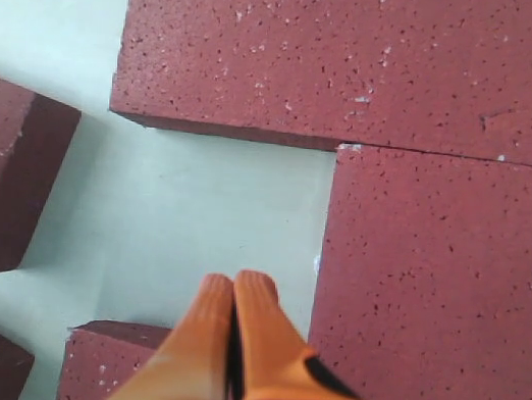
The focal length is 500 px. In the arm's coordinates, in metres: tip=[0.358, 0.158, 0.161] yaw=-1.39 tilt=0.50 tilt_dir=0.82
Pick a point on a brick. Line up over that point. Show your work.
Brick: pixel (437, 314)
Going straight down, the gripper lands at: (314, 254)
Offset right in the picture ≈ 0.055 m
Offset up in the picture ≈ -0.023 m
Picture right, in the arm's axes = (cos(yaw), sin(yaw)) = (cos(-1.39), sin(-1.39)) = (0.180, -0.984)
Picture up, in the arm's axes = (-sin(yaw), cos(yaw)) = (0.984, 0.180)
Move = offset right · picture right + offset up · picture up = 0.055 · (0.180, -0.984) + (-0.023) · (0.984, 0.180) = (-0.013, -0.058) m
Goal = tip + move = (0.358, 0.158) + (-0.013, -0.058) = (0.345, 0.100) m
Distance to move = √((-0.013)² + (-0.058)²) = 0.059 m
Lined up before moving (within 0.02 m)? 0.059 ≥ 0.02, so no
